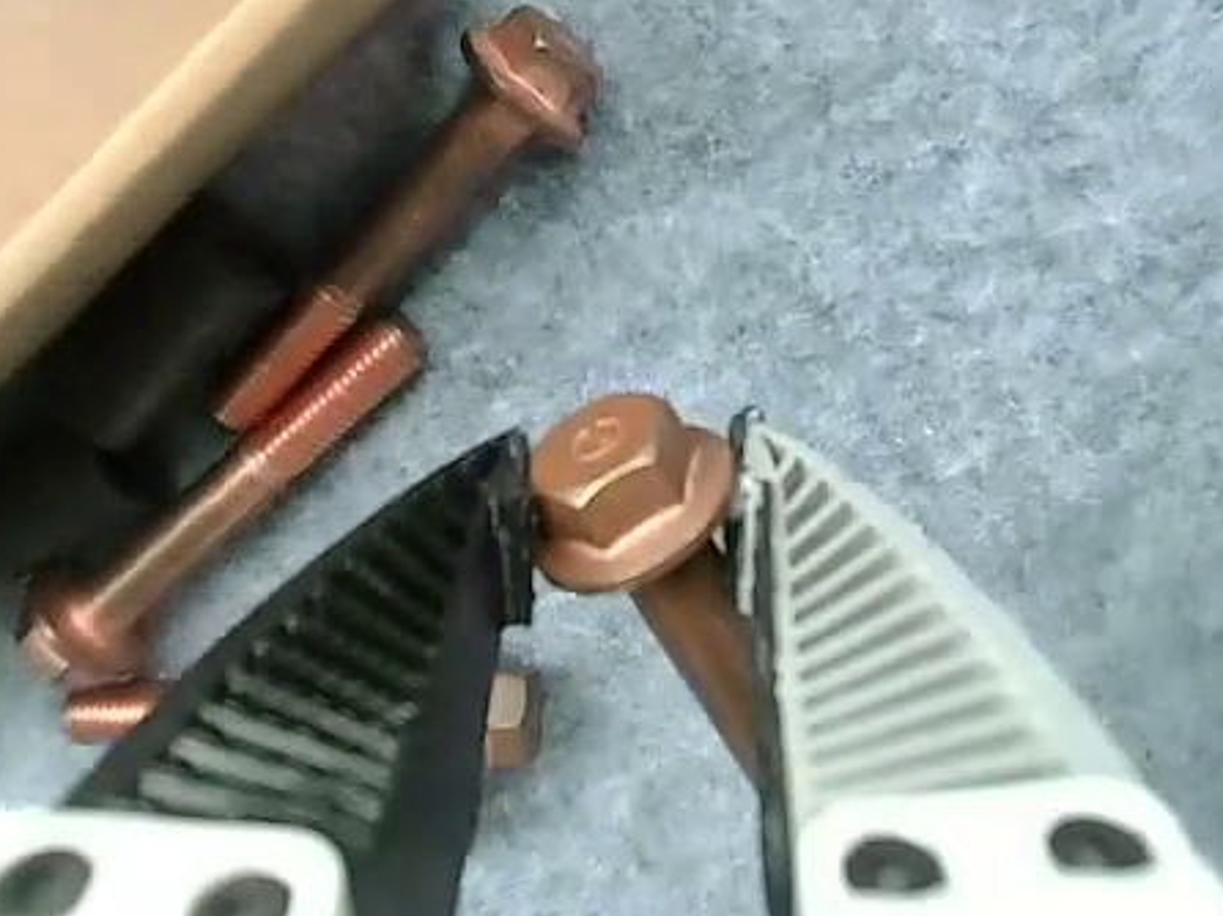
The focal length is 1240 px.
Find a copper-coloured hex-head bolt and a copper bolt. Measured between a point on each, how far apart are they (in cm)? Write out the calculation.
Copper-coloured hex-head bolt: at (80, 634), depth ≈ 17.9 cm
Copper bolt: at (634, 484), depth ≈ 12.0 cm
Difference in the image plane ≈ 8.5 cm
Depth difference = 17.9 - 12.0 = 5.9 cm
Distance = √(difference in the image plane² + depth difference²) = √(8.5² + 5.9²) = 10.3 cm
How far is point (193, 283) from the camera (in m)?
0.164
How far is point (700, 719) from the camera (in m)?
0.196
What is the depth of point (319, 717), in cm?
9.0
